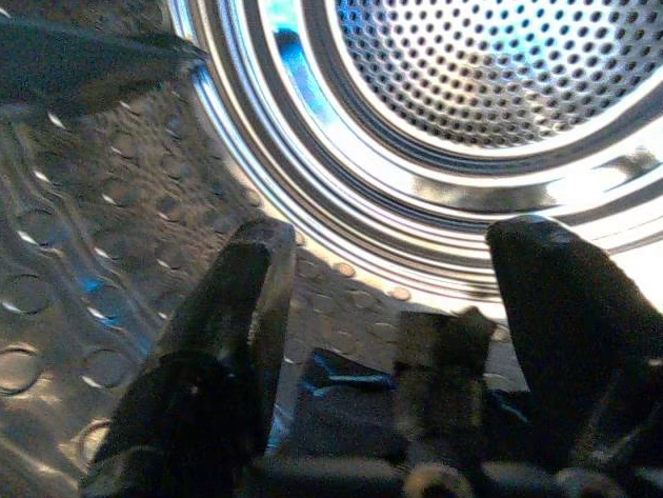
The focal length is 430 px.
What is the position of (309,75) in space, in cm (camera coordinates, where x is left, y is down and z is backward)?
(2.3, -18.4, -44.7)

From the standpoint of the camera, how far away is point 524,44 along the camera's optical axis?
402 mm

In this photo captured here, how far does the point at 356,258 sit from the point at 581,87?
273 millimetres

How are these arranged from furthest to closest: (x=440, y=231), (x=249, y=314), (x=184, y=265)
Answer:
(x=440, y=231) → (x=184, y=265) → (x=249, y=314)

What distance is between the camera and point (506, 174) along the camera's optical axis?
0.437 meters

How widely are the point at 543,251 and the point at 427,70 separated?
415mm

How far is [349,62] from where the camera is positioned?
17.56 inches

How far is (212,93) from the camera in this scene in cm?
43.0

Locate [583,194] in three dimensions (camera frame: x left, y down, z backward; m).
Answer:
(-0.240, -0.052, -0.401)

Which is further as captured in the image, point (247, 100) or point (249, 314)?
point (247, 100)

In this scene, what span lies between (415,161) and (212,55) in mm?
237

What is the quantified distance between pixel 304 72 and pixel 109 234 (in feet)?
0.854

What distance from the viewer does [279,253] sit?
7.6 centimetres

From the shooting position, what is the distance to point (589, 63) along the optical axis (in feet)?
1.275

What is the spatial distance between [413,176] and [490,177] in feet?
0.266

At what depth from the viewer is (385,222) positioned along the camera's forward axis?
1.544 feet

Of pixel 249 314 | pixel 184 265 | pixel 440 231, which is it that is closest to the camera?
pixel 249 314

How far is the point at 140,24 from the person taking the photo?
39.0 centimetres

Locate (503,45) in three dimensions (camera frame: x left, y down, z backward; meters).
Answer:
(-0.168, -0.198, -0.409)

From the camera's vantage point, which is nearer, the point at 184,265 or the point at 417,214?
the point at 184,265

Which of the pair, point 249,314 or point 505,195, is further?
point 505,195

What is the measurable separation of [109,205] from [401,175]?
292 millimetres

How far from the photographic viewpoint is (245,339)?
0.060 meters
